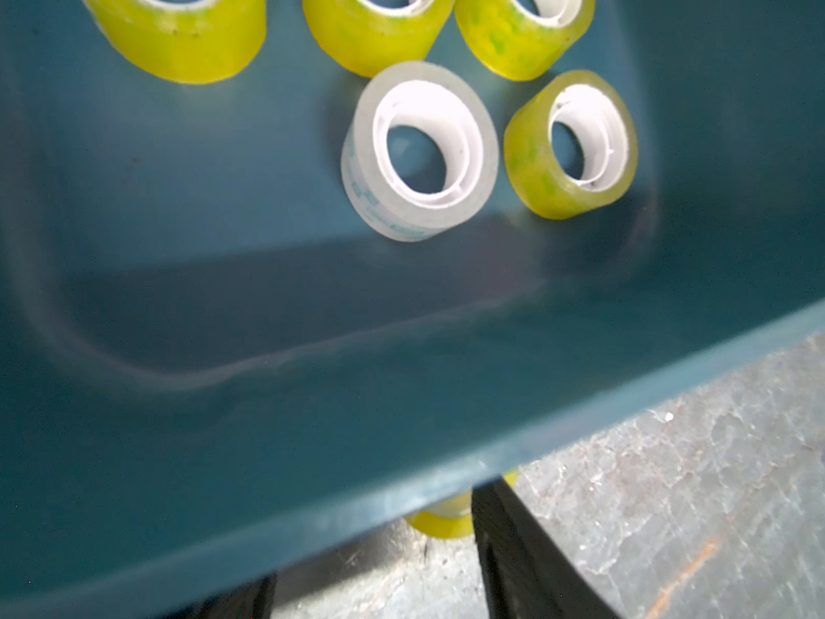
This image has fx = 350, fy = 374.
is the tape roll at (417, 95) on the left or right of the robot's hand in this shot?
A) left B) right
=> B)
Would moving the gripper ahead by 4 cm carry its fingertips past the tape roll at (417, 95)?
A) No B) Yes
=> A)
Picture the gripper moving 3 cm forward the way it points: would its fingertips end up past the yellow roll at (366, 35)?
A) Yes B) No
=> B)
